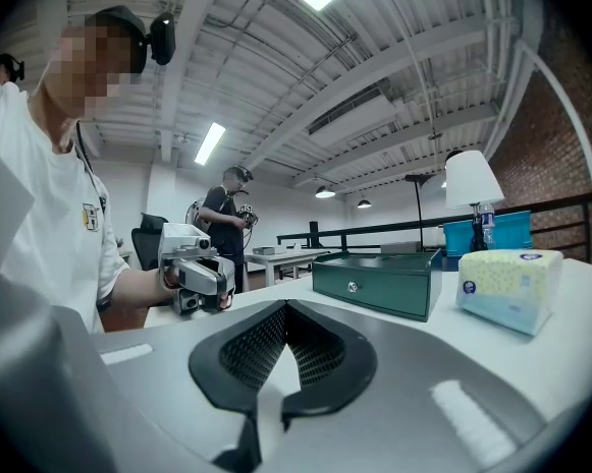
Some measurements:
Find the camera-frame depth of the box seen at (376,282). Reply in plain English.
Somewhere near 0.23 metres.
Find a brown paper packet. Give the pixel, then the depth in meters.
This photo doesn't show any brown paper packet.
